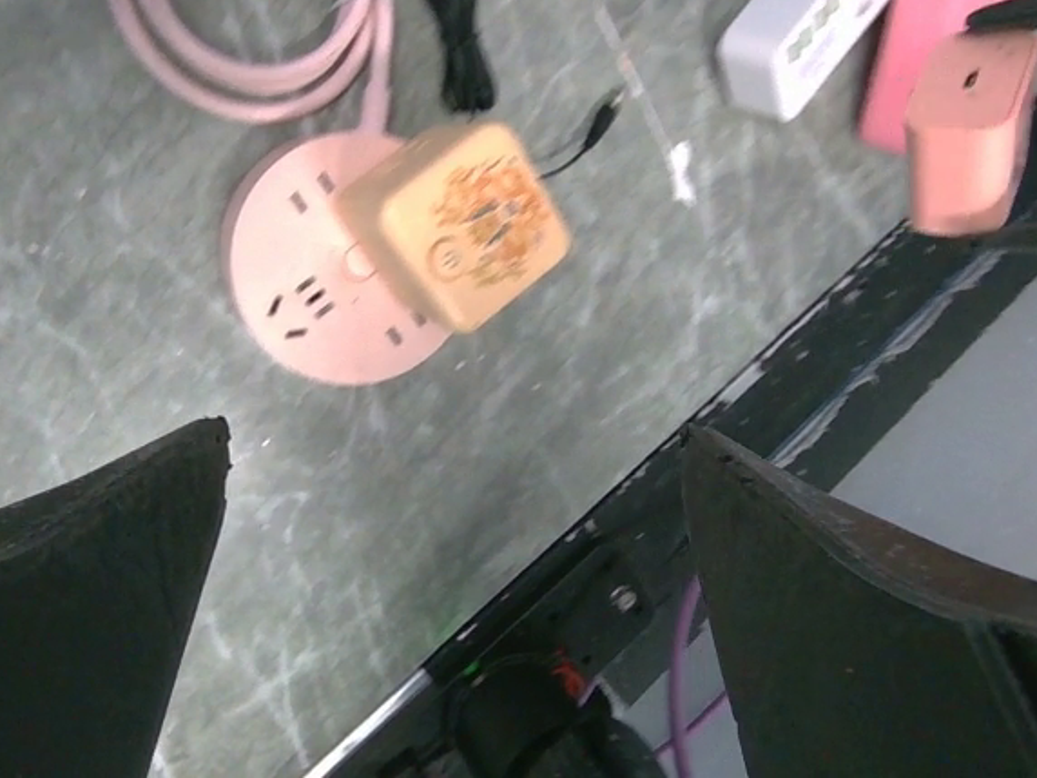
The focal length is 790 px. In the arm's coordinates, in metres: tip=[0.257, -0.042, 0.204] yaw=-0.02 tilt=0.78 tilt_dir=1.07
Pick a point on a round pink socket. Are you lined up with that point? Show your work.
Round pink socket: pixel (329, 320)
Going straight down, the gripper lands at: (286, 305)
Error right in the picture ≈ 0.016 m
Error up in the picture ≈ -0.007 m
Picture right, in the arm's axes = (cos(yaw), sin(yaw)) = (cos(-0.02), sin(-0.02)) = (1.000, -0.020)
Picture up, in the arm's axes = (-sin(yaw), cos(yaw)) = (0.020, 1.000)
Move = error right × picture right + error up × picture up = 0.016 × (1.000, -0.020) + (-0.007) × (0.020, 1.000) = (0.016, -0.007) m
Goal = tip + move = (0.257, -0.042) + (0.016, -0.007) = (0.273, -0.049) m
Distance to move = √(0.016² + (-0.007)²) = 0.017 m
Lined up (within 0.02 m)? 0.017 < 0.02, so yes
